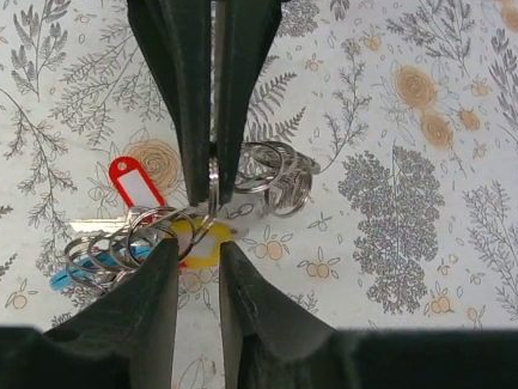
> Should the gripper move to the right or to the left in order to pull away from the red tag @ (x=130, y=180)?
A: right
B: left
A
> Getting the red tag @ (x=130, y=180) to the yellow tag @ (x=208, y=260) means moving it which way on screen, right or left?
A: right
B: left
A
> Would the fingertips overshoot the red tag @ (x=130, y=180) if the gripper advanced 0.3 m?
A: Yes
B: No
A
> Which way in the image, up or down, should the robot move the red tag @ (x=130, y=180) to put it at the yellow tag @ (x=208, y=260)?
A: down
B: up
A
